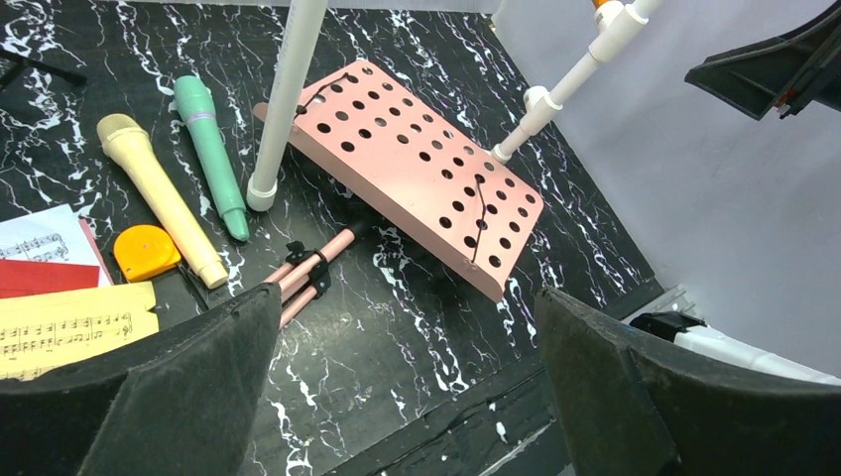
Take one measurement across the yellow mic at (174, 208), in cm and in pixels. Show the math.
Real span ~ 23.4 cm
Endpoints: (106, 116), (226, 278)
Span in pixels = sqrt((226 - 106)**2 + (278 - 116)**2) = 202 px
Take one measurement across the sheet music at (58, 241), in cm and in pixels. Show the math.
Real span ~ 5.8 cm
Endpoints: (53, 261), (68, 206)
Span in pixels = sqrt((68 - 53)**2 + (261 - 206)**2) = 57 px
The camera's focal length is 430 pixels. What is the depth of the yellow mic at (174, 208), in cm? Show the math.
Distance from the camera = focal length * real span / span in pixels = 430 * 23.4 / 202 = 49.8 cm
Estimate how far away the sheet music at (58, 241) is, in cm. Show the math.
Distance from the camera = focal length * real span / span in pixels = 430 * 5.8 / 57 = 43.8 cm
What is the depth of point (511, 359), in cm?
61.1
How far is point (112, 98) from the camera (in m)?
0.545
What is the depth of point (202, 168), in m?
0.533
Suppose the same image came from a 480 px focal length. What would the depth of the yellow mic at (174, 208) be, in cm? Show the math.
Distance from the camera = focal length * real span / span in pixels = 480 * 23.4 / 202 = 55.6 cm
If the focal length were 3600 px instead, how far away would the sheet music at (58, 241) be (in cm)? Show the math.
Distance from the camera = focal length * real span / span in pixels = 3600 * 5.8 / 57 = 366.3 cm
